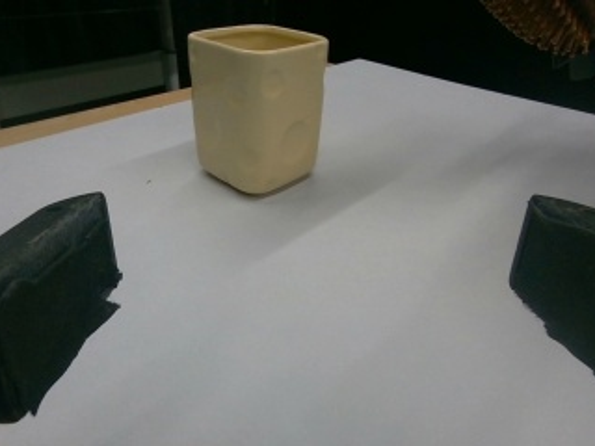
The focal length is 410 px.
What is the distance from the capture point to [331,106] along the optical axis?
1.656 ft

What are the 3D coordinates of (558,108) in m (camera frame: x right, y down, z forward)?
(0.343, -0.150, 0.538)

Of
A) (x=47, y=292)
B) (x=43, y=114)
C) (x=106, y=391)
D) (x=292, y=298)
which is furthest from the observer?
(x=43, y=114)

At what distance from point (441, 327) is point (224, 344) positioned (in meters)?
0.12

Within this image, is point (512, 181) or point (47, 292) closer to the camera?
point (47, 292)

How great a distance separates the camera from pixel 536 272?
0.268 ft

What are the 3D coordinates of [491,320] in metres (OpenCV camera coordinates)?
(0.109, 0.055, 0.229)

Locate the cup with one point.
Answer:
(259, 106)

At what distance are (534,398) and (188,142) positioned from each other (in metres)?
0.34

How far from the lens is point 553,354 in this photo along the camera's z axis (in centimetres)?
21.2

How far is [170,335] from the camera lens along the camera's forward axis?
0.20m

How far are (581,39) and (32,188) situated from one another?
0.40 meters

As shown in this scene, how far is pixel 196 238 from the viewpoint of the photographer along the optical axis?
272 millimetres

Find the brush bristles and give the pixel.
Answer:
(542, 23)

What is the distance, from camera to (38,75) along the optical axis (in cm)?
148.5

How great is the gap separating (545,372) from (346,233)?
0.461 feet

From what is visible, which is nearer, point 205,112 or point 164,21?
point 205,112

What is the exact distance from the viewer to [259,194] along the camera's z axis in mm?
323

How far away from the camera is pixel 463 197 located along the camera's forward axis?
340 mm
